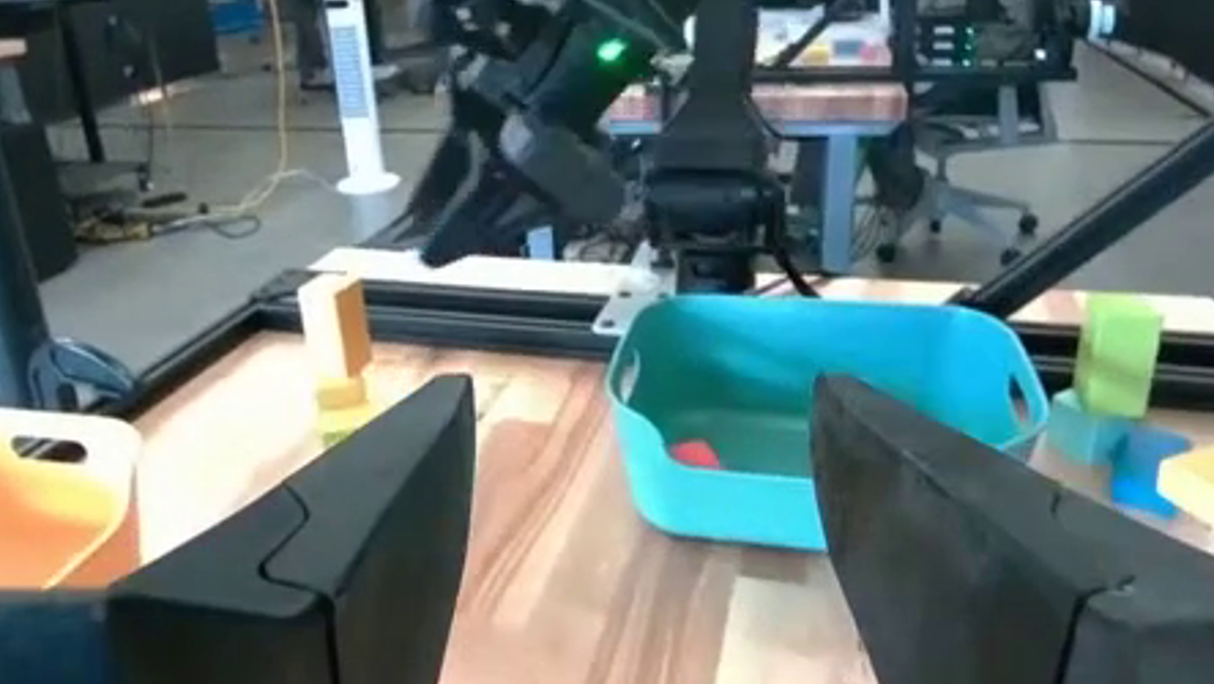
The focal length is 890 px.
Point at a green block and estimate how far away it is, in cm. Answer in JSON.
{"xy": [1122, 329], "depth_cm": 46.6}
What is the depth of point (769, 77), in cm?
162.5
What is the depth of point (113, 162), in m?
4.09
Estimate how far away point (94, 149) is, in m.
3.97
